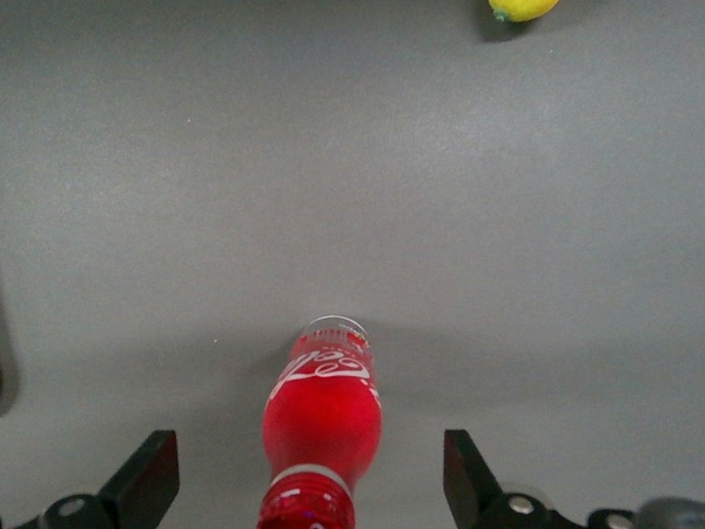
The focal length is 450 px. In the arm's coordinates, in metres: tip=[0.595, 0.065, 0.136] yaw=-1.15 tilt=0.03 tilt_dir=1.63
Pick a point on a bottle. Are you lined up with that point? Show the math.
Bottle: at (319, 416)
Spot straight below the gripper: (305, 438)
Offset right in the image ≈ 0.004 m
Offset up in the image ≈ 0.002 m
Image right, in the arm's axes = (cos(yaw), sin(yaw)) = (cos(-1.15), sin(-1.15)) = (0.408, -0.913)
Image up, in the arm's axes = (-sin(yaw), cos(yaw)) = (0.913, 0.408)
Move = offset right × image right + offset up × image up = 0.004 × (0.408, -0.913) + 0.002 × (0.913, 0.408) = (0.003, -0.003) m
New position = tip + move = (0.595, 0.065) + (0.003, -0.003) = (0.598, 0.062) m
Length of the move = √(0.003² + (-0.003)²) = 0.004 m
Lined up (within 0.02 m)? 0.004 < 0.02, so yes
